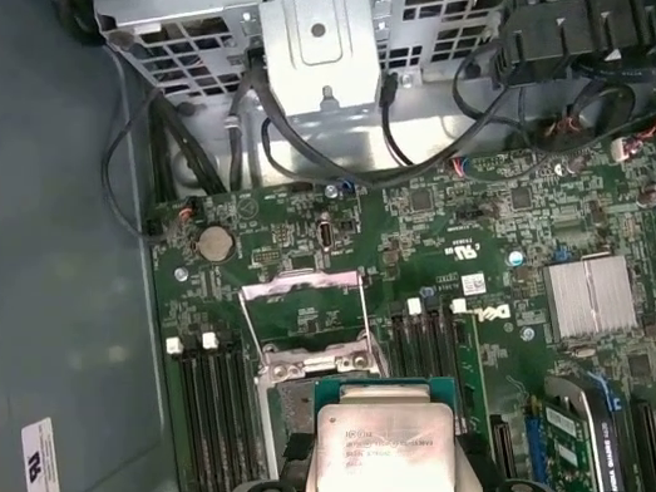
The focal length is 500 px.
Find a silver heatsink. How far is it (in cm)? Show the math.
Location: (590, 293)
Edge pixels: (550, 304), (631, 290)
Size in the image = √((631 − 550)² + (304 − 290)²) = 82 px
Physical size ≈ 4.6 cm
Distance = focal length × physical size ÷ size in the image = 500 × 4.6 ÷ 82 = 28.0 cm
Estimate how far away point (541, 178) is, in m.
0.293
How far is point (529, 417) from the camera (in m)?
0.279
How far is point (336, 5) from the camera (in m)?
0.217
